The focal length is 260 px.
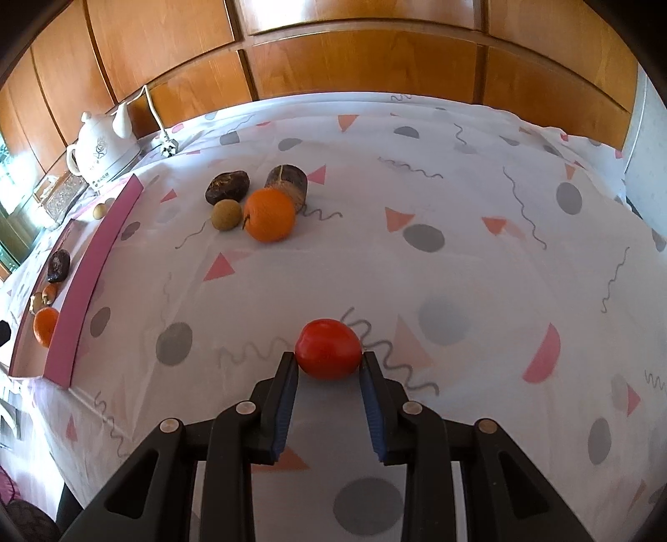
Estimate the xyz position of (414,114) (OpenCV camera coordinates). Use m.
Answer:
(0.125, -0.254, 0.289)

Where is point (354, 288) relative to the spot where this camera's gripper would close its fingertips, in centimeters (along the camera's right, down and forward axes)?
(1.5, -3.8, 2.4)

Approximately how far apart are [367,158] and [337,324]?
0.20 metres

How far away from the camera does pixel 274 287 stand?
16.1 cm

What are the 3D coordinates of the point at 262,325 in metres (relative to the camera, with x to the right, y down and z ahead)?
(-0.039, 0.020, 0.146)

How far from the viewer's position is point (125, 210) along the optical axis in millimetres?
242

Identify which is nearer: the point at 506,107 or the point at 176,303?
the point at 176,303

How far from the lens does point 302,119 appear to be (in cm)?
26.7

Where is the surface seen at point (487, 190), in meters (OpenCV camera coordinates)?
(0.148, -0.094, 0.191)

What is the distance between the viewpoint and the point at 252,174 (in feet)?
0.81

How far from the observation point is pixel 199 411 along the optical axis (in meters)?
0.12

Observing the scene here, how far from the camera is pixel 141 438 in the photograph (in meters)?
0.11

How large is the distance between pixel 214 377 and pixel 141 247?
174 millimetres

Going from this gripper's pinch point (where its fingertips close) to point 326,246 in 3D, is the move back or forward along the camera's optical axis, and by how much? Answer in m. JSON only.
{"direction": "forward", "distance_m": 0.046}

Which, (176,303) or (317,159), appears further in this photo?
(317,159)

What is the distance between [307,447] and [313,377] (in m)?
0.04

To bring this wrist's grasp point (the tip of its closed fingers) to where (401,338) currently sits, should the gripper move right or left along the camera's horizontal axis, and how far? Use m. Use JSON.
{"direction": "right", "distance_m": 0.038}

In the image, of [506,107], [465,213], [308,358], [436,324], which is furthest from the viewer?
[506,107]

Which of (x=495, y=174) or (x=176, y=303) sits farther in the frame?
(x=495, y=174)

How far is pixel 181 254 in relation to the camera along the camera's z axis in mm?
190

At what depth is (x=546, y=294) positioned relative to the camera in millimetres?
129

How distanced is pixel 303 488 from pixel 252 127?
0.37m

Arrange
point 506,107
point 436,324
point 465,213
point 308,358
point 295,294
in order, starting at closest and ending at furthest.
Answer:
point 308,358
point 436,324
point 295,294
point 465,213
point 506,107

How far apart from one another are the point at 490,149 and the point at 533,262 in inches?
6.27

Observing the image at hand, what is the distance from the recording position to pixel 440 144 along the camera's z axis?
23.5cm

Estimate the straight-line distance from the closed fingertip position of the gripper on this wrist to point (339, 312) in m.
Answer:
0.03

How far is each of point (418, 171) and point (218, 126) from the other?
37.0cm
